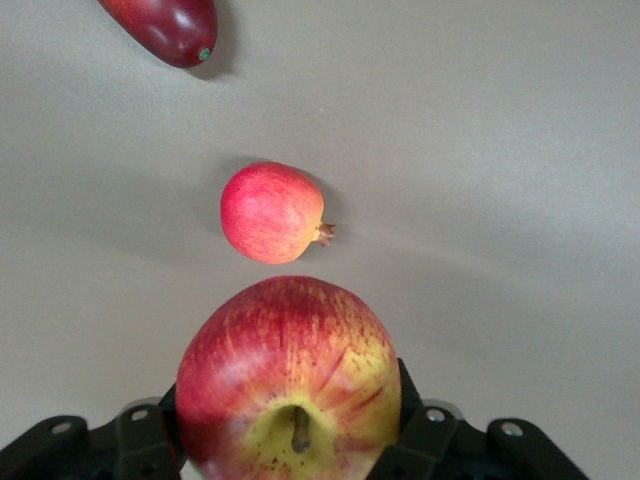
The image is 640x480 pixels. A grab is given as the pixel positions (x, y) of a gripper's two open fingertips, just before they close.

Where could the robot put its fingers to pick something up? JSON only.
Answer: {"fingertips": [[217, 224], [331, 196]]}

